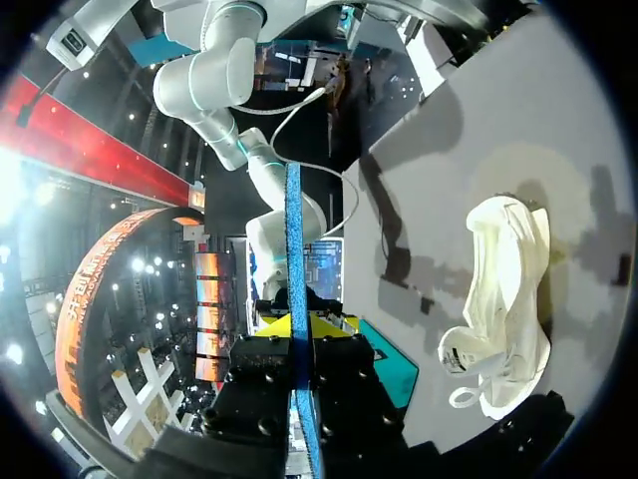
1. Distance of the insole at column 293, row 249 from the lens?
10.7 cm from the camera.
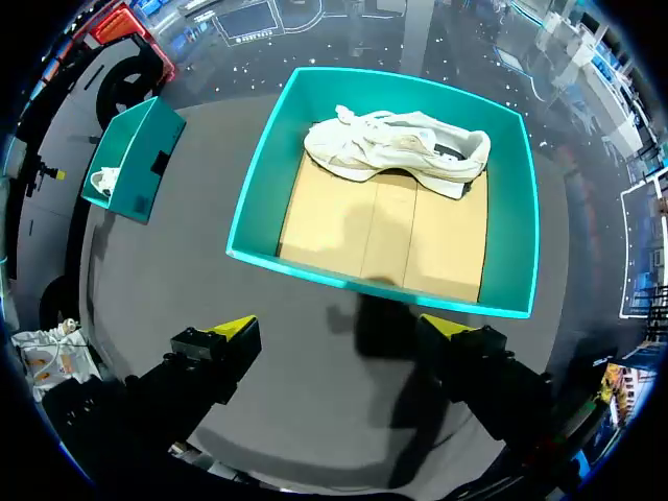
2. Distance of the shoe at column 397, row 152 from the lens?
27.0 cm from the camera.
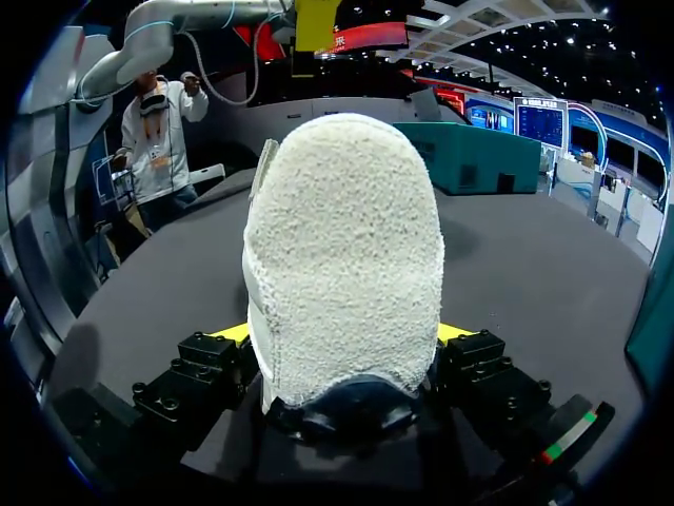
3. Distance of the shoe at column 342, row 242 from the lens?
6.1 cm from the camera.
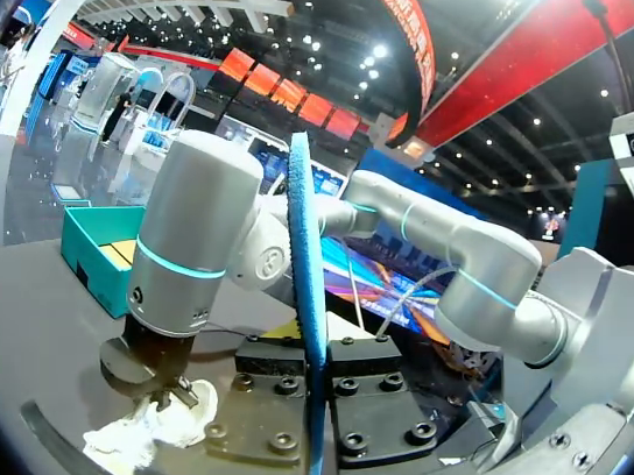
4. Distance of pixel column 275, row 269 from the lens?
28.8 cm from the camera.
